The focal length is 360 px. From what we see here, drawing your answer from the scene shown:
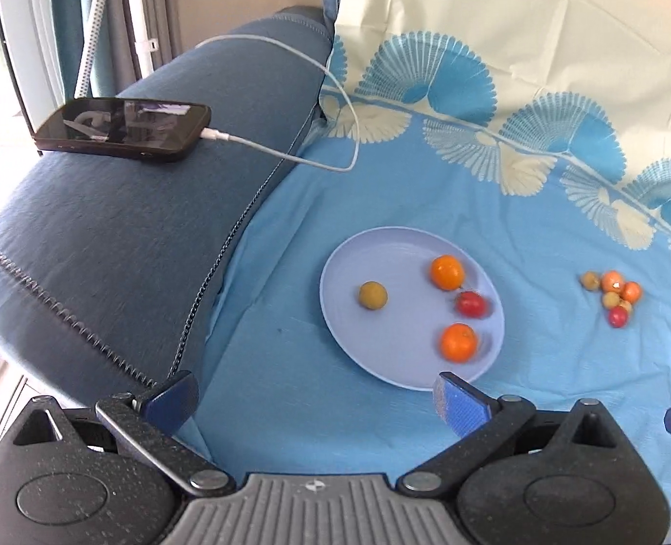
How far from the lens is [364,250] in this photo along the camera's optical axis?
15.25 inches

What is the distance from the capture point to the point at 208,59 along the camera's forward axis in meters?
0.357

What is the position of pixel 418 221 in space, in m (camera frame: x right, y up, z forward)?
(0.104, 0.064, 0.441)

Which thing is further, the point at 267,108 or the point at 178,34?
the point at 178,34

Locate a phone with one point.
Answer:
[124, 128]

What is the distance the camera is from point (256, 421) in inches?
10.71

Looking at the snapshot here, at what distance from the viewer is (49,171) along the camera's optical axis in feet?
0.676

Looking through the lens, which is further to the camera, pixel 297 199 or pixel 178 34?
pixel 178 34

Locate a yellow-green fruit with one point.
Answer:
(372, 296)

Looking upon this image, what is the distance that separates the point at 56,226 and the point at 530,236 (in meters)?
0.538

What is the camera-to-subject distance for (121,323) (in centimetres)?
19.9

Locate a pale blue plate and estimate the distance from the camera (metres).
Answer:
(377, 351), 0.323 metres

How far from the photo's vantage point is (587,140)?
0.528 meters

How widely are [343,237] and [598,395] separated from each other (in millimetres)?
347

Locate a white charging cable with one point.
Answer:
[357, 132]

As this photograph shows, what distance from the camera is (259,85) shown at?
37.2 cm

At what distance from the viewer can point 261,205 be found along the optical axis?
0.413 m

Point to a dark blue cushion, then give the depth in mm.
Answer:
[110,235], 204 mm

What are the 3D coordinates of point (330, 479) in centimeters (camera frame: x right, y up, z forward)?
(-0.1, -3.9, 6.0)

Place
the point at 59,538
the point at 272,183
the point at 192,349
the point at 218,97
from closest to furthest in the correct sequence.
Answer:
the point at 59,538 < the point at 192,349 < the point at 218,97 < the point at 272,183

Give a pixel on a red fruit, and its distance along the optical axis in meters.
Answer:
(472, 304), 0.348 meters

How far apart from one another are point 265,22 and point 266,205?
1.188 feet

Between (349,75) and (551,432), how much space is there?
605 millimetres
